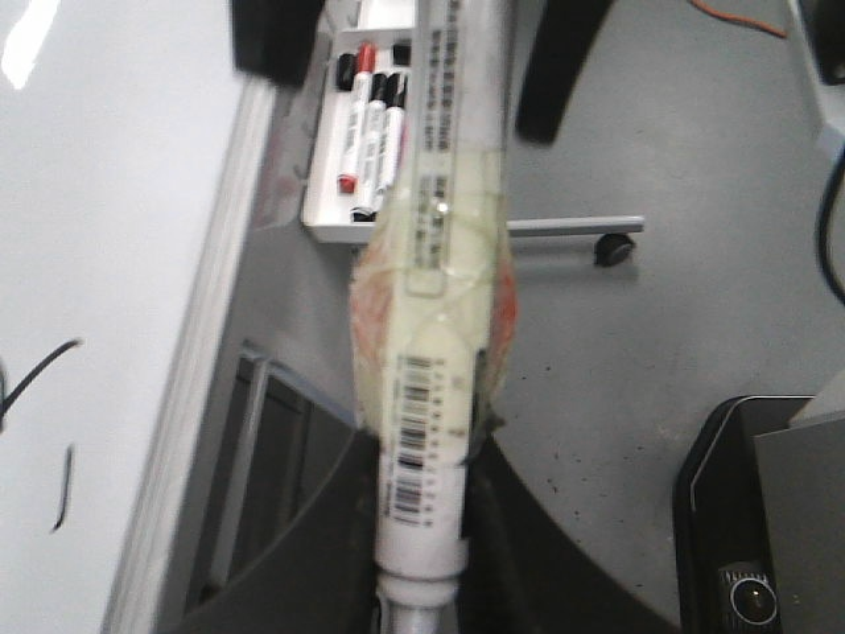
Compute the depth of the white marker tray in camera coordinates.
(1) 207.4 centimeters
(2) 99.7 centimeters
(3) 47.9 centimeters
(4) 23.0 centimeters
3
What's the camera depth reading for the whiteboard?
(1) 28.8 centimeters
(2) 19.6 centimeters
1
